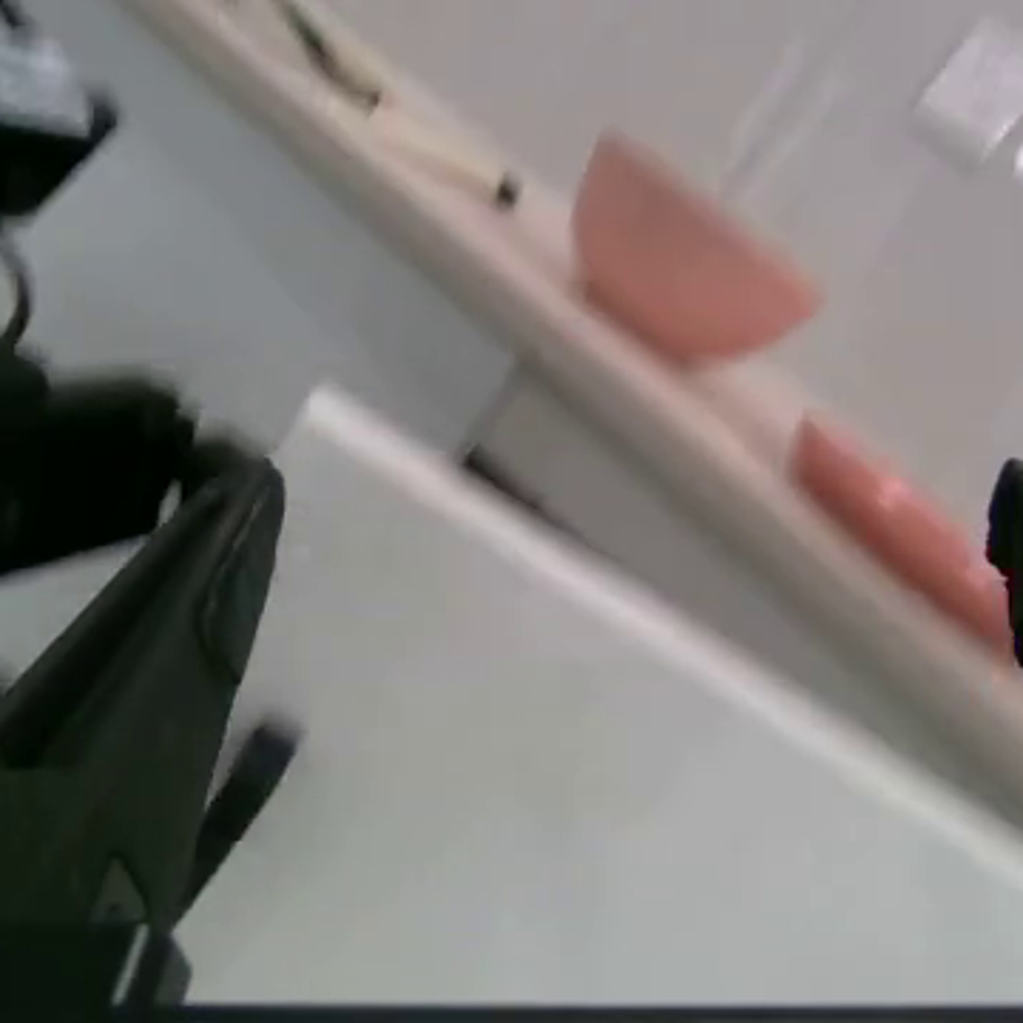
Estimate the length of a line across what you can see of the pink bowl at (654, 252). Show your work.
True size ~ 12.7 cm
Edge pixels: (579, 193), (769, 342)
Size in pixels = sqrt((769 - 579)**2 + (342 - 193)**2) = 241 px
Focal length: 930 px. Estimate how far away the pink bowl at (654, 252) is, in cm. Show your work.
Distance from the camera = focal length * true size / size in pixels = 930 * 12.7 / 241 = 49.0 cm
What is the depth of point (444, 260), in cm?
41.3
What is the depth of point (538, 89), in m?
1.03
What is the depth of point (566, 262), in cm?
48.4
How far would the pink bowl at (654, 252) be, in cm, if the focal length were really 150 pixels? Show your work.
Distance from the camera = focal length * true size / size in pixels = 150 * 12.7 / 241 = 7.9 cm
